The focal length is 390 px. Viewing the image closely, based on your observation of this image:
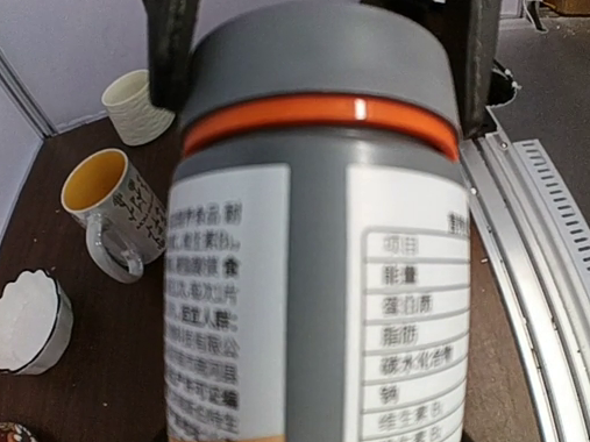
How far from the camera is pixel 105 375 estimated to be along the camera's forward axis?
1.225 feet

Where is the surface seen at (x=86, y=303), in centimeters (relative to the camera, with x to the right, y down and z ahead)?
(-25.8, 10.2, 43.3)

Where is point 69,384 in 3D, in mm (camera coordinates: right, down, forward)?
(-260, 188, 374)

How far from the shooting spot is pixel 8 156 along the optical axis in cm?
61.4

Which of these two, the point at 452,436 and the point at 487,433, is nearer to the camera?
the point at 452,436

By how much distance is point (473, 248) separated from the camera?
0.37 metres

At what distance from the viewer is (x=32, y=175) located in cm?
63.1

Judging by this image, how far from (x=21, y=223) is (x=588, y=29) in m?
1.09

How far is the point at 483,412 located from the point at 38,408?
1.551ft

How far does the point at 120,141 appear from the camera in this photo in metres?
0.61

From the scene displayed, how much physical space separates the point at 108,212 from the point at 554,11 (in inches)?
33.15

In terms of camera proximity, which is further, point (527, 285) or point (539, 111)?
point (539, 111)

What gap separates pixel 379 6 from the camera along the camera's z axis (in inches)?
4.45

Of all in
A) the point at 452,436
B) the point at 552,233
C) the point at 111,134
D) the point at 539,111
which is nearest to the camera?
the point at 452,436

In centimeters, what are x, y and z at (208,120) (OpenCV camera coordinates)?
(-1.2, -1.4, 5.3)

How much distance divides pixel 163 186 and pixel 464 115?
19.55 inches

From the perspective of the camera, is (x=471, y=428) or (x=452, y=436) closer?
(x=452, y=436)

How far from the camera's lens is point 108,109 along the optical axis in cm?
53.5

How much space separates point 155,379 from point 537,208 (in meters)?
0.44

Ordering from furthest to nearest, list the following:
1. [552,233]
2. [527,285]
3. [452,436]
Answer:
1. [552,233]
2. [527,285]
3. [452,436]

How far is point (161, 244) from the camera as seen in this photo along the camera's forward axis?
0.44 meters

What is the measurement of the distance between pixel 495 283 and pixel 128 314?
1.289 ft

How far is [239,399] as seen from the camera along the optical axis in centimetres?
4.3
